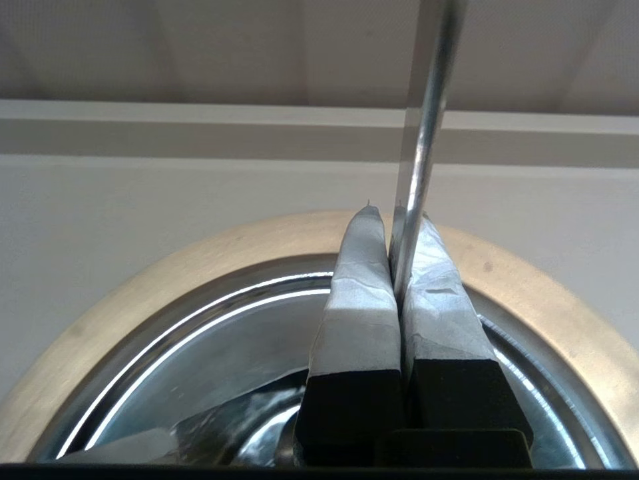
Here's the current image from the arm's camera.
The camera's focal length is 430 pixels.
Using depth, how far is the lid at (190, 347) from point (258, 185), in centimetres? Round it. 11 cm
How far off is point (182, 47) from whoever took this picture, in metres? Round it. 0.24 m
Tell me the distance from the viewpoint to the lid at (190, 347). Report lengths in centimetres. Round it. 20 cm
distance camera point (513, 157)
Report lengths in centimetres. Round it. 26 cm
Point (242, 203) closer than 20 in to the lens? yes
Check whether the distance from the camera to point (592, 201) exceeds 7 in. yes
